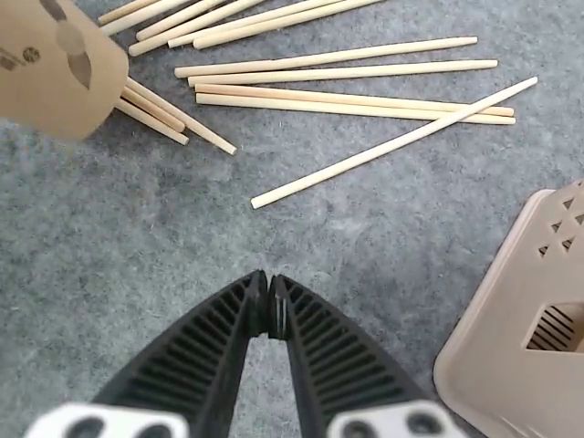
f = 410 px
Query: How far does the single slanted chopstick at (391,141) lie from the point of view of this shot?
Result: 0.239 m
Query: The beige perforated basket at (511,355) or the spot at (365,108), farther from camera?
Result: the spot at (365,108)
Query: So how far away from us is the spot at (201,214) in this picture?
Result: 0.214 m
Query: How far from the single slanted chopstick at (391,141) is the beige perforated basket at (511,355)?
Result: 0.126 m
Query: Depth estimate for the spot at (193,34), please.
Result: 0.238 m
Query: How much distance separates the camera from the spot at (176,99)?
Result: 0.230 m
